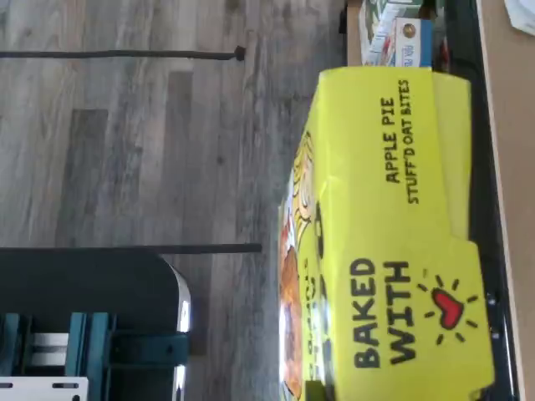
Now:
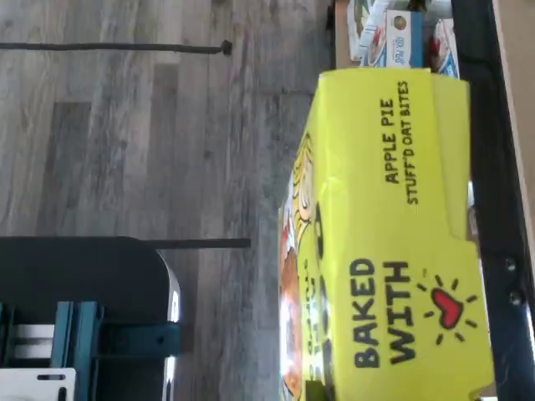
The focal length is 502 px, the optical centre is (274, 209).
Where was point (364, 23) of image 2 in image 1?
[374, 30]
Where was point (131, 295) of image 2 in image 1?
[142, 305]
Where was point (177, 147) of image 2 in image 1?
[191, 153]
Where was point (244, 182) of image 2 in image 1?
[256, 188]
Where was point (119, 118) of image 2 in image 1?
[134, 125]
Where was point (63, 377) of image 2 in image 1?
[77, 385]
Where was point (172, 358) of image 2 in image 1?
[181, 367]
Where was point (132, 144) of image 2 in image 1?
[147, 150]
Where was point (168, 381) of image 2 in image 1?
[178, 387]
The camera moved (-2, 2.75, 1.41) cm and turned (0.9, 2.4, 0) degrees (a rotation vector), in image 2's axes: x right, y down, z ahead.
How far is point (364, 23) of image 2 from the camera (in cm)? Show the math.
Same point in image 1: (374, 30)
Lens distortion: small
Corrected for the turn = (374, 30) rotated by (-0.9, -2.4, 0) degrees = (352, 40)
Parallax in y = 40 − 23 = 17 px
Pixels from centre = 40 − 209 = -169 px
Depth = (focal length × move down − pixels from centre × move ahead) ÷ parallax = (502 × 2.75 − (-169) × 1.41) ÷ 17 = (1380.5 − (-238.29)) ÷ 17 = 1618.79 ÷ 17 = 95.2 cm
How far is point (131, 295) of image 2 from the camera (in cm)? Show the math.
Same point in image 1: (142, 305)
Lens distortion: small
Corrected for the turn = (142, 305) rotated by (-0.9, -2.4, 0) degrees = (119, 314)
Parallax in y = 314 − 295 = 19 px
Pixels from centre = 314 − 209 = 105 px
Depth = (focal length × move down − pixels from centre × move ahead) ÷ parallax = (502 × 2.75 − 105 × 1.41) ÷ 19 = (1380.5 − 148.05) ÷ 19 = 1232.45 ÷ 19 = 64.9 cm
